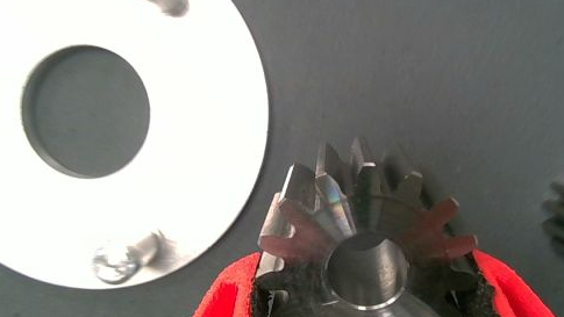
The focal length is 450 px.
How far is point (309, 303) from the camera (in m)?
0.09
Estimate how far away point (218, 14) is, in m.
0.16
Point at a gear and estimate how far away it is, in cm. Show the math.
Pixel: (362, 265)
Edges: (268, 215), (452, 292)
Size in the image = √((452 - 268)² + (292 - 215)²) = 199 px
Real size ≈ 3.8 cm
Distance from the camera = focal length · real size / size in the image = 450 · 3.8 / 199 = 8.6 cm
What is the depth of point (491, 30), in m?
0.17
